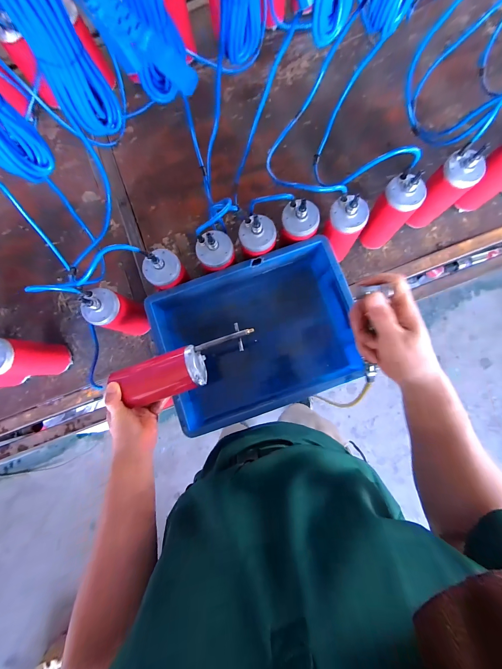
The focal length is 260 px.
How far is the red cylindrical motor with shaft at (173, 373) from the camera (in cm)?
46.7
